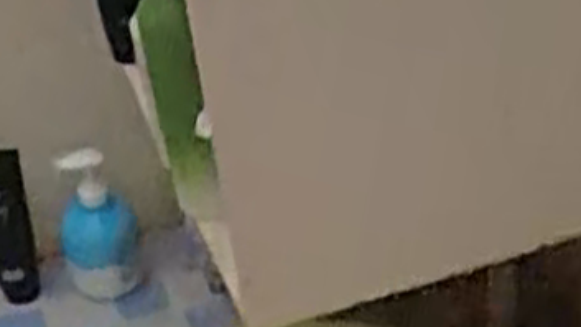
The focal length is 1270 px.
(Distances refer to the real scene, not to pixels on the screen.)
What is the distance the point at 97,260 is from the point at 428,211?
0.70m

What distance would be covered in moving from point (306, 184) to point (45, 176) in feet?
1.81

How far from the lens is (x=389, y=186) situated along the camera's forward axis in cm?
100.2

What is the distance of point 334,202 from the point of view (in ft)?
3.66

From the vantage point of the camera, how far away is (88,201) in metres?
1.60

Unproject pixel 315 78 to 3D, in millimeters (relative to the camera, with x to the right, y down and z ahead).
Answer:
(19, -66, 979)

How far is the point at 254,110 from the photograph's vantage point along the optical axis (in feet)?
3.76

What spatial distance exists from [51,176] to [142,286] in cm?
17.6

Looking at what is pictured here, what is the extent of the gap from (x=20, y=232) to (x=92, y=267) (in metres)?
0.10

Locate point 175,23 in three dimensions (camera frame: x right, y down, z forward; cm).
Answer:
(-9.5, -11.5, 106.1)

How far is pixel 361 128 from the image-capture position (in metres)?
0.97

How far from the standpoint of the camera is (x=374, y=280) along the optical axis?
1.14 metres

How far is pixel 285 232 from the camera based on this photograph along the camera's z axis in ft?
3.95

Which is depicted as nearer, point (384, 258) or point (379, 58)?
point (379, 58)

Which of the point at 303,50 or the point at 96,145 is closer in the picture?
the point at 303,50

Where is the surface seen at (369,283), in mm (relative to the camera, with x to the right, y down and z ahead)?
(72, 109, 1143)

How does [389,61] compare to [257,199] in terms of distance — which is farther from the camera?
[257,199]

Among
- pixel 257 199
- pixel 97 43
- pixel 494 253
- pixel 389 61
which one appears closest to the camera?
pixel 389 61

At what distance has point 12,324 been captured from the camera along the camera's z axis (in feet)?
5.26

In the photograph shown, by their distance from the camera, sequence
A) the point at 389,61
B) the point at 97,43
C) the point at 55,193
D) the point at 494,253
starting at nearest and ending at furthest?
the point at 389,61 → the point at 494,253 → the point at 97,43 → the point at 55,193

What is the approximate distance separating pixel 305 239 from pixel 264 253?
8.8 cm

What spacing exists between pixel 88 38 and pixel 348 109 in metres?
0.56

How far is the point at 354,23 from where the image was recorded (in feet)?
2.68
